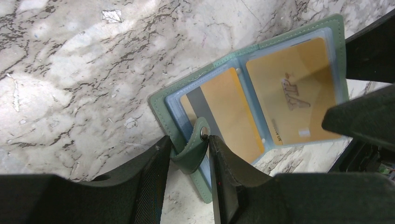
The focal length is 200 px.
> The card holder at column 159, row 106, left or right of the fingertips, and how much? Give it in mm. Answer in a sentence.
It comes to 21 mm left.
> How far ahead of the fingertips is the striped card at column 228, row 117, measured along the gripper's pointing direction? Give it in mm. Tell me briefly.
26 mm in the pointing direction.
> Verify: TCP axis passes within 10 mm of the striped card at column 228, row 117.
No.
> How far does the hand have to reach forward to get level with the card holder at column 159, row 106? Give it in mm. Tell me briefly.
The card holder at column 159, row 106: 16 mm.
